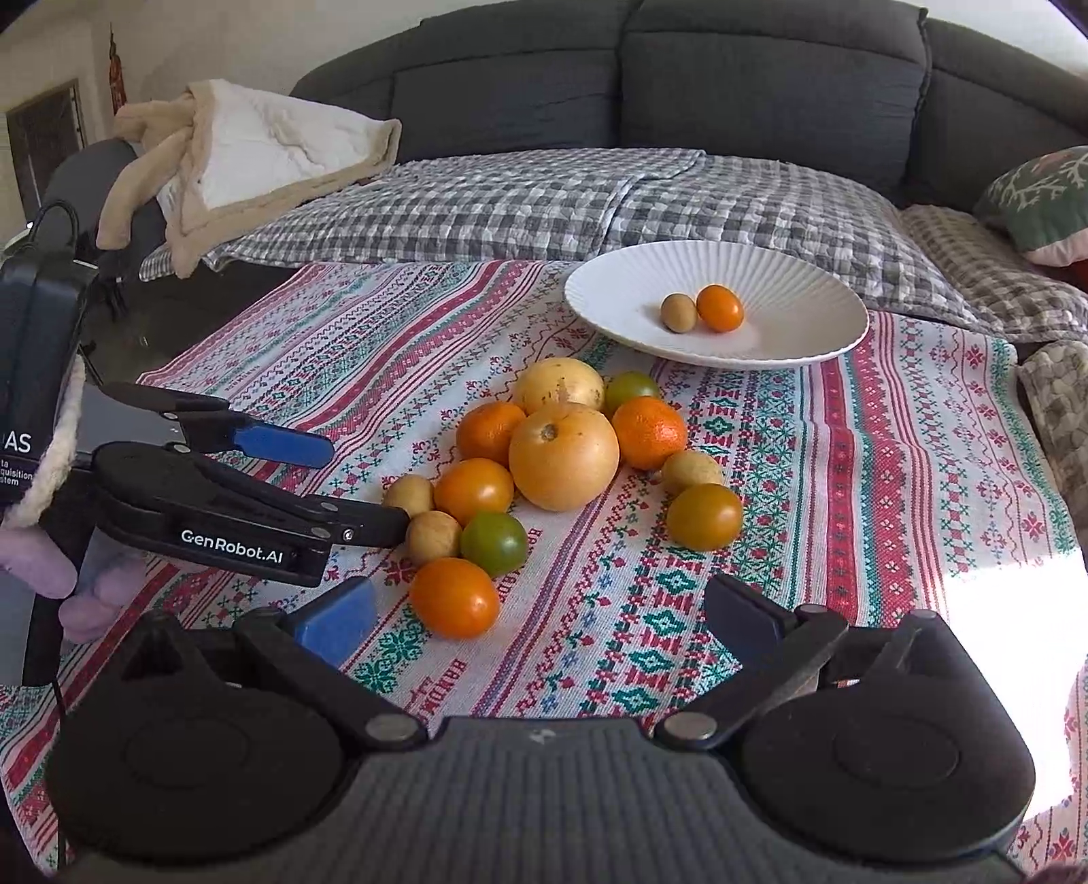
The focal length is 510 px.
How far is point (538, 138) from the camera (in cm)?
87.2
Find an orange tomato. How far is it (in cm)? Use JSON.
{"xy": [451, 593], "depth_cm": 17.8}
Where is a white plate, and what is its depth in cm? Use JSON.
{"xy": [802, 317], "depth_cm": 31.5}
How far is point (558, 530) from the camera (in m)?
0.224
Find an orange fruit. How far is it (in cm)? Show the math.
Pixel: (651, 431)
Edges: (641, 396), (661, 467)
Apparent size = √((661 − 641)² + (467 − 396)²) = 74 px
Real size ≈ 3.6 cm
Distance = focal length × real size ÷ apparent size = 510 × 3.6 ÷ 74 = 24.8 cm
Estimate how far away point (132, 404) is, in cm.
16.8
